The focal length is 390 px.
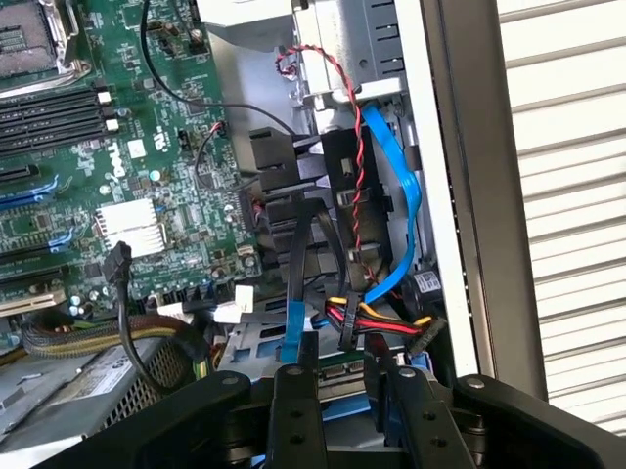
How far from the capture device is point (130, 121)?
0.305 metres

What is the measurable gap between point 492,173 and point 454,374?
0.099 meters

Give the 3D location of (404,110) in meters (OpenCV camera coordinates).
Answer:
(0.050, -0.070, 0.209)

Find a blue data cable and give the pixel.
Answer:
[412,194]

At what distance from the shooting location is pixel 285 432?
78mm

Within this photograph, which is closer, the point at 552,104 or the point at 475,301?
the point at 475,301

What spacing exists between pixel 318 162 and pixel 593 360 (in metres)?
0.364

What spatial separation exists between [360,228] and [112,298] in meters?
0.223

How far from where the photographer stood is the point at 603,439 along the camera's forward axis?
78 millimetres

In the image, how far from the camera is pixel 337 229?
24.6cm

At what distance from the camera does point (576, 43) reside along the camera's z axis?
1.122 feet

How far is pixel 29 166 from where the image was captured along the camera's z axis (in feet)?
0.976

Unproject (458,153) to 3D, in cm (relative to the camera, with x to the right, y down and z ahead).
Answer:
(6.6, -3.8, 17.3)

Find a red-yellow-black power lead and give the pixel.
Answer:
(377, 317)

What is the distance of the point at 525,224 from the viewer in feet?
0.601

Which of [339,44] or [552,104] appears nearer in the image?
[339,44]

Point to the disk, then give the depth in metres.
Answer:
(341, 366), 0.204 metres

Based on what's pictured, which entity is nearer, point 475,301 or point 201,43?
point 475,301

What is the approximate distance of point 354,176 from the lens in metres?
0.238

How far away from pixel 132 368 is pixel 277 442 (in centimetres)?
21.4
